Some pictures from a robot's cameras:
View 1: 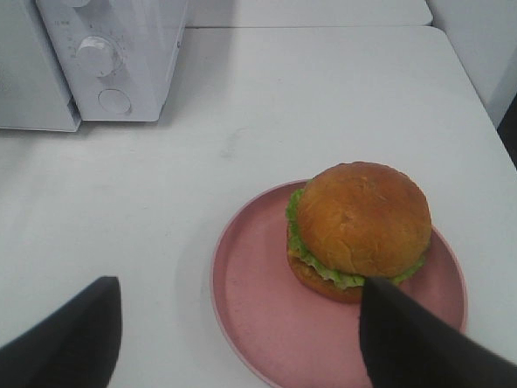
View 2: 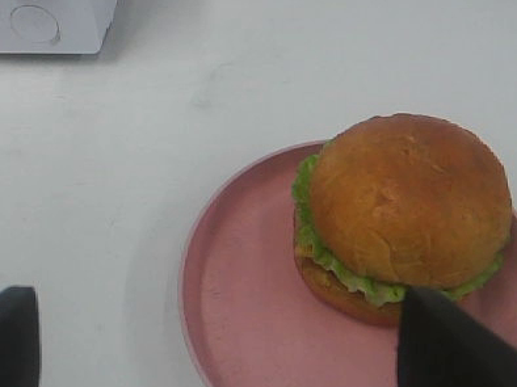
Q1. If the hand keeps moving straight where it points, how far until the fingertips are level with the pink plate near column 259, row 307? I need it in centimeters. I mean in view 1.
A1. Along the tool axis, the pink plate near column 259, row 307 sits beyond the tool tip by 21.3 cm.

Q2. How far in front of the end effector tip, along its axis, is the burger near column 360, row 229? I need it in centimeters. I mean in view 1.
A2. For the fingertips to be even with the burger near column 360, row 229, the arm must advance 17.3 cm.

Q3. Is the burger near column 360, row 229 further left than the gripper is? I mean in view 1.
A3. no

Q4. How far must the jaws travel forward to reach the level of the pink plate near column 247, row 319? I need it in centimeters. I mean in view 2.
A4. Moving straight along its axis, the tool tip reaches the level of the pink plate near column 247, row 319 after 22.0 cm.

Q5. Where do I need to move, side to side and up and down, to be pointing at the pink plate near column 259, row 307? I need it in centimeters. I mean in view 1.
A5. To aim the arm at the pink plate near column 259, row 307, jog it 2.0 cm right and 15.4 cm down.

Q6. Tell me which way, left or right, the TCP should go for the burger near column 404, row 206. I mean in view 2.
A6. To center on the burger near column 404, row 206, the arm must translate right.

